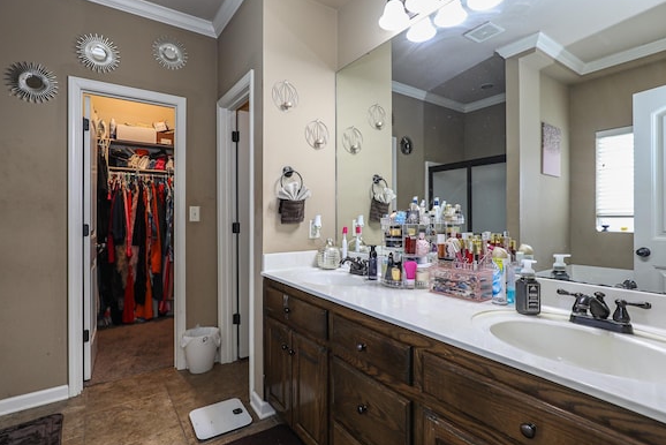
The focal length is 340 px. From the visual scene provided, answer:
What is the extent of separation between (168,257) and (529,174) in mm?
3569

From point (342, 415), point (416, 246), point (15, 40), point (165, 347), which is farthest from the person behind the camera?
point (165, 347)

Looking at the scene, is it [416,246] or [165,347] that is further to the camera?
[165,347]

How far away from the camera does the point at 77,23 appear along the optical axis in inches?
86.8

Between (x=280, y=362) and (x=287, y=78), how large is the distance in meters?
1.66

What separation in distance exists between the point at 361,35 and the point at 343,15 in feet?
0.90

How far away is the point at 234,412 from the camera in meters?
2.06

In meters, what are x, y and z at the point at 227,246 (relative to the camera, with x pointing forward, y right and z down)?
(2.73, -0.85, 0.19)

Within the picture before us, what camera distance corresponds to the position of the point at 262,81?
202 centimetres

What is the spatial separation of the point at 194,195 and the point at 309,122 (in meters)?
1.14

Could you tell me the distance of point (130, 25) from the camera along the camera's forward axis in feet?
7.85

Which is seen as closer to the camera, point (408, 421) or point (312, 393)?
point (408, 421)

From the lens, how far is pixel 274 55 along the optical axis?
2.05 meters

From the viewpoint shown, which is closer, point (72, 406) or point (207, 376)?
point (72, 406)

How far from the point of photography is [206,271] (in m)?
2.75

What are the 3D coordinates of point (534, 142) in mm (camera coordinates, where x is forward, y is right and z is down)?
(1414, 822, -329)

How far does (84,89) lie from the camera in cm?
224

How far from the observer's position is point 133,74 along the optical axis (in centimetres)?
241

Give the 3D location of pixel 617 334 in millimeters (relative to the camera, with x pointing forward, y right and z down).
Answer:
(984, 794, 314)

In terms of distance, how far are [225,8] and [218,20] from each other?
0.18 meters

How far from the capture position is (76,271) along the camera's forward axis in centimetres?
224

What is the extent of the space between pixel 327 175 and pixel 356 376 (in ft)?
4.38

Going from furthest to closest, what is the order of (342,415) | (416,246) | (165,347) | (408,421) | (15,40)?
(165,347), (15,40), (416,246), (342,415), (408,421)
